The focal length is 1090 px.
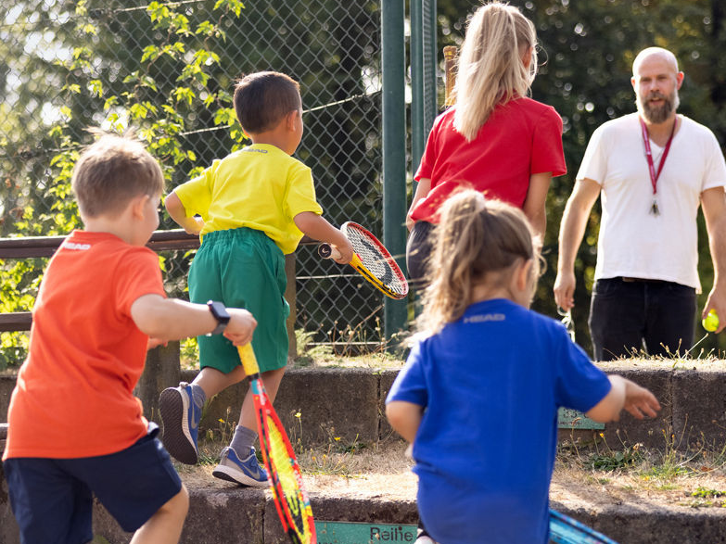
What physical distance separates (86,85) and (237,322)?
480 centimetres

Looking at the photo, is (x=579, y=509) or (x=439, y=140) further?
(x=439, y=140)

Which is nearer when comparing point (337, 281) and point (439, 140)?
point (439, 140)

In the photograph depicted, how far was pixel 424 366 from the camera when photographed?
247cm

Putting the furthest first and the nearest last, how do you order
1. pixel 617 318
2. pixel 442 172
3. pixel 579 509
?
pixel 617 318
pixel 442 172
pixel 579 509

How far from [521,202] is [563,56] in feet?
24.8

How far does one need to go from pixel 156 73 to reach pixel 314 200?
14.6 feet

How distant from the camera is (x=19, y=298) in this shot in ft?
21.0

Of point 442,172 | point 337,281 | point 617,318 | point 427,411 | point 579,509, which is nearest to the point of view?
point 427,411

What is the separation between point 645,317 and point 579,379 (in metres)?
2.42

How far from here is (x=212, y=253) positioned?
381 centimetres

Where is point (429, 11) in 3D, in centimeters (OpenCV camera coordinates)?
(32, -127, 538)

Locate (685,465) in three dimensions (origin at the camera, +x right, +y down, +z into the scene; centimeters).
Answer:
(113, 68, 396)

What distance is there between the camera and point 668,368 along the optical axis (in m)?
4.28

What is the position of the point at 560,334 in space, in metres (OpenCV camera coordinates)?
(0.43, 0.14, 2.43)

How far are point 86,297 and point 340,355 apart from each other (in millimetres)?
3003

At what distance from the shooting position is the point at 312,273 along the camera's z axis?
6060 millimetres

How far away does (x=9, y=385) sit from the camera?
510 centimetres

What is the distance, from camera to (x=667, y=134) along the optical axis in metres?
4.63

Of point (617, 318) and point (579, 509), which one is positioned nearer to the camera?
point (579, 509)

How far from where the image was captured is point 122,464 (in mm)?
2697

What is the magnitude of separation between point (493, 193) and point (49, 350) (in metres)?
1.73

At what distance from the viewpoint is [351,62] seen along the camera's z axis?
6.36m
